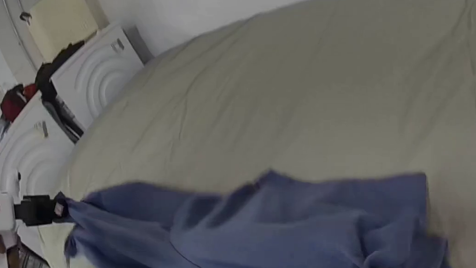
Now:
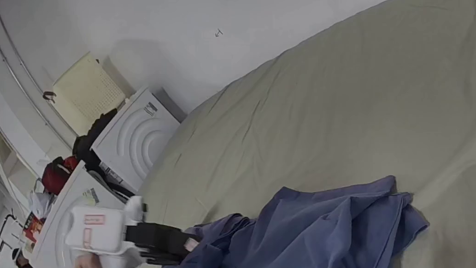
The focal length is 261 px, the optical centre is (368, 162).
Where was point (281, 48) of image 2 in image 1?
[258, 9]
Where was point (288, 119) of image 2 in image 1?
[219, 95]
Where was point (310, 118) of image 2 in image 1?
[237, 101]
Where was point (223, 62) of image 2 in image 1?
[198, 12]
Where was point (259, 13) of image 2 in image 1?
out of view
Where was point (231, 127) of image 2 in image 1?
[174, 87]
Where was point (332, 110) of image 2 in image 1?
[260, 98]
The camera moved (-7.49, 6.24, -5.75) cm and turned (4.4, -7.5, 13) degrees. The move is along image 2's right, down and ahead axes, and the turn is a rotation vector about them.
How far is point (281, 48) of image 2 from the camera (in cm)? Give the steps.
In image 1: (258, 9)
Lens distortion: too large to triangulate
Depth by eye: about 120.6 cm
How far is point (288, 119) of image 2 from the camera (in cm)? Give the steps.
In image 1: (219, 95)
Lens distortion: too large to triangulate
Depth by eye: about 55.9 cm
